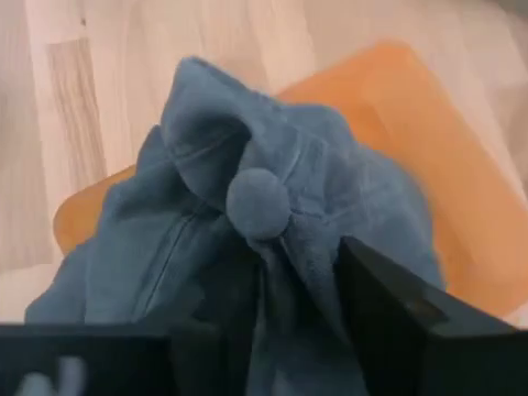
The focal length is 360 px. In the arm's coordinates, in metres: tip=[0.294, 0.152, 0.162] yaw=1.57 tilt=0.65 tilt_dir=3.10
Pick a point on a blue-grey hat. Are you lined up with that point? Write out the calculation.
Blue-grey hat: at (249, 221)
Where the gripper would land if lowered vertically: (303, 255)
Offset right in the image ≈ -0.016 m
Offset up in the image ≈ 0.005 m
Image right, in the arm's axes = (cos(yaw), sin(yaw)) = (cos(1.57), sin(1.57)) = (0.001, 1.000)
Image up, in the arm's axes = (-sin(yaw), cos(yaw)) = (-1.000, 0.001)
Move = offset right · image right + offset up · image up = -0.016 · (0.001, 1.000) + 0.005 · (-1.000, 0.001) = (-0.005, -0.016) m
Goal = tip + move = (0.294, 0.152) + (-0.005, -0.016) = (0.289, 0.136) m
Length of the move = √((-0.005)² + (-0.016)²) = 0.017 m
Lined up (within 0.02 m)? 0.017 < 0.02, so yes
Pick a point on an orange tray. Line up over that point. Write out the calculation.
Orange tray: at (468, 187)
Where the gripper would land if lowered vertically: (303, 255)
Offset right in the image ≈ 0.162 m
Offset up in the image ≈ 0.077 m
Image right, in the arm's axes = (cos(yaw), sin(yaw)) = (cos(1.57), sin(1.57)) = (0.001, 1.000)
Image up, in the arm's axes = (-sin(yaw), cos(yaw)) = (-1.000, 0.001)
Move = offset right · image right + offset up · image up = 0.162 · (0.001, 1.000) + 0.077 · (-1.000, 0.001) = (-0.077, 0.162) m
Goal = tip + move = (0.294, 0.152) + (-0.077, 0.162) = (0.217, 0.314) m
Length of the move = √((-0.077)² + 0.162²) = 0.179 m
Lined up before moving (within 0.02 m)? 0.179 ≥ 0.02, so no
